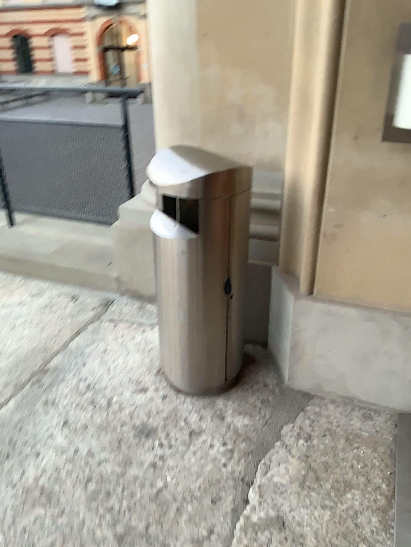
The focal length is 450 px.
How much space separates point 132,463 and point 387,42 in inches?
66.8

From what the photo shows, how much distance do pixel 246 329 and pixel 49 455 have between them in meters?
1.06

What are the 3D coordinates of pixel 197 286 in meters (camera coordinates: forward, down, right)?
(1.77, 0.07, -0.03)

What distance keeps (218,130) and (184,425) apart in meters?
1.32

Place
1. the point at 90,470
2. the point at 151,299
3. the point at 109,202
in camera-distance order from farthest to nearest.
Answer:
the point at 109,202 > the point at 151,299 > the point at 90,470

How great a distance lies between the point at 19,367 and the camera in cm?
223

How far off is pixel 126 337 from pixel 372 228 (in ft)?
4.58

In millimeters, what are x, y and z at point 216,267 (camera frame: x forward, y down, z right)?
(1735, -2, 44)

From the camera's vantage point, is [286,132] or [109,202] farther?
[109,202]

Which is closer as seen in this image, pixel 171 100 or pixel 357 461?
pixel 357 461

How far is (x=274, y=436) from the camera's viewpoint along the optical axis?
184 centimetres

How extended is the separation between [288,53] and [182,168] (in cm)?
69

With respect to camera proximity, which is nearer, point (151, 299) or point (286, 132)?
point (286, 132)

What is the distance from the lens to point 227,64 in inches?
76.6

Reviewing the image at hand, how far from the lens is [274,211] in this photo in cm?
214

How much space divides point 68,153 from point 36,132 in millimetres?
274

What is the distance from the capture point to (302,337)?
1.96 metres

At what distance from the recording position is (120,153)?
2.90m

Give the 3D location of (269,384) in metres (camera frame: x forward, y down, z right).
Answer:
(2.10, 0.54, 0.30)

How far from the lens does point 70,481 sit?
1667mm

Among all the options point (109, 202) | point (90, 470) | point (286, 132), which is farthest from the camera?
point (109, 202)

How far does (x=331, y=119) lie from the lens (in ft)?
5.10

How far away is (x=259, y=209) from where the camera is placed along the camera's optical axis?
2.12 metres
